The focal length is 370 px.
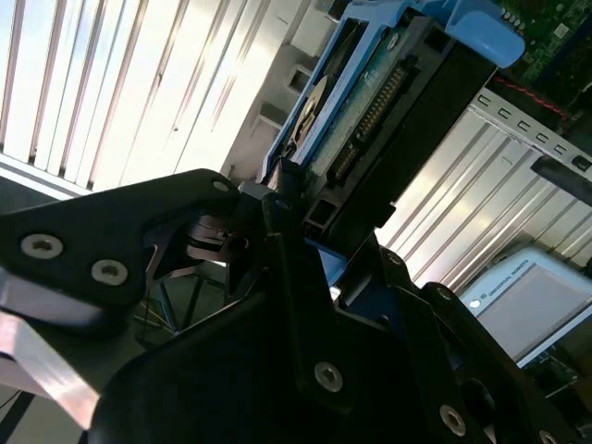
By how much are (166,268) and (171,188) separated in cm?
2.3

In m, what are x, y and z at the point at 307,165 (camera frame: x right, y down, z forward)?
(0.005, -0.022, 0.150)

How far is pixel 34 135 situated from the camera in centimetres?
48.3

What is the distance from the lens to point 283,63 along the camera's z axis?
17.16 inches

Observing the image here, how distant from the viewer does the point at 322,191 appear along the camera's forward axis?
0.116m

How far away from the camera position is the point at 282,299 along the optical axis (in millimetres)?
83

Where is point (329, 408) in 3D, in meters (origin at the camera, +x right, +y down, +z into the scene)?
(0.006, 0.032, 0.062)

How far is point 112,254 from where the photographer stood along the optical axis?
7.4 cm

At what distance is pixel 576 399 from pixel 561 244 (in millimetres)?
1920

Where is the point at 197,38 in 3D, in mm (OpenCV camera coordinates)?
(-113, -211, 424)

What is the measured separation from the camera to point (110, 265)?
7.2 centimetres

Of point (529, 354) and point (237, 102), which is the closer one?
point (237, 102)

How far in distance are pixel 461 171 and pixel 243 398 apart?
1.713 ft

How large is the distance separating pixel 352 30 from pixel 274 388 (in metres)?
0.169

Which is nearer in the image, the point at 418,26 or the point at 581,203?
the point at 418,26

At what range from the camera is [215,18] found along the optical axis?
0.414 meters

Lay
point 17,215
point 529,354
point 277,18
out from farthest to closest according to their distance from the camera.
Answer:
point 529,354, point 277,18, point 17,215

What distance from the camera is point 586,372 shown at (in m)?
1.911

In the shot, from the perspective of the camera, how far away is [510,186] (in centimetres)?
52.7

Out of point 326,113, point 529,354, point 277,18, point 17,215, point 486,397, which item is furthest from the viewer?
point 529,354

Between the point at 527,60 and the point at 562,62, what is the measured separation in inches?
1.37

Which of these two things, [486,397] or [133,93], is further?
[133,93]

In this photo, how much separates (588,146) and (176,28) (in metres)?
0.507
